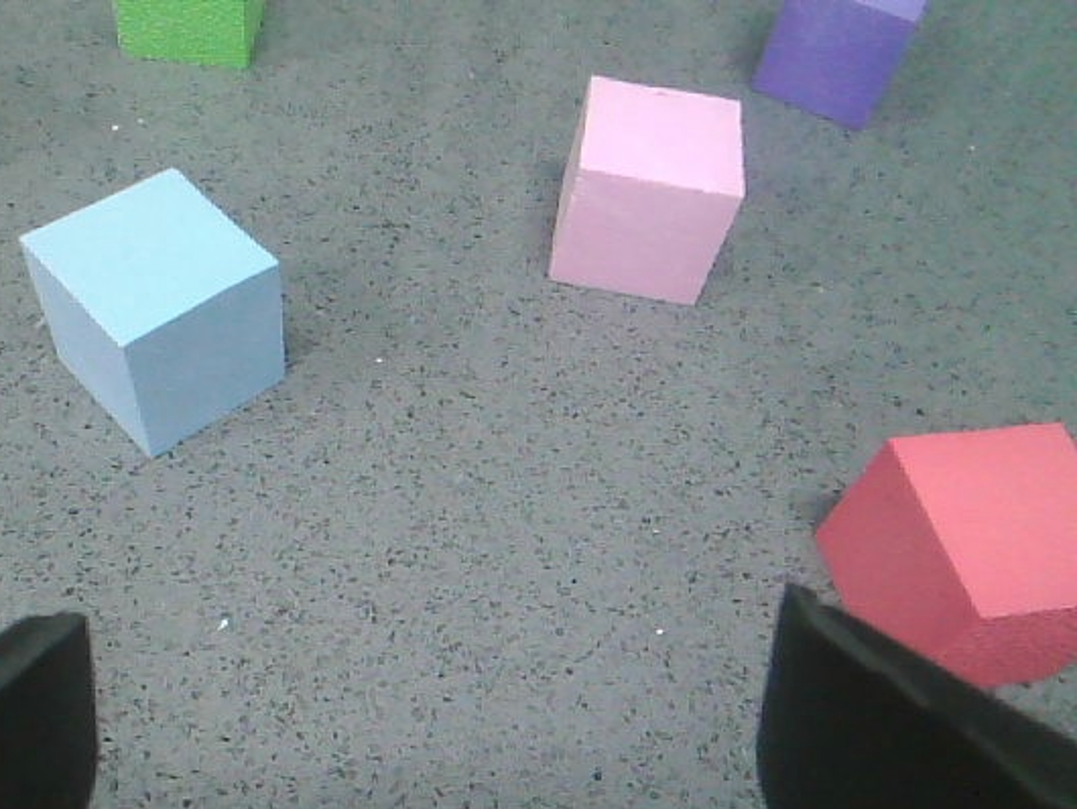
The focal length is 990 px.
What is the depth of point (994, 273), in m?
0.446
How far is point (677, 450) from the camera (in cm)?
37.4
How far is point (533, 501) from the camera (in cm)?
35.5
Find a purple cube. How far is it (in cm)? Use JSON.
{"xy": [830, 59], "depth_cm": 48.3}
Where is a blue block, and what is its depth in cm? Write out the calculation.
Position in the image: (157, 293)
Edges: (102, 201), (230, 409)
Span in pixels = sqrt((230 - 102)**2 + (409 - 201)**2) = 244 px
Physical span ~ 8.2 cm
Depth = focal length * physical span / span in pixels = 990 * 8.2 / 244 = 33.3 cm
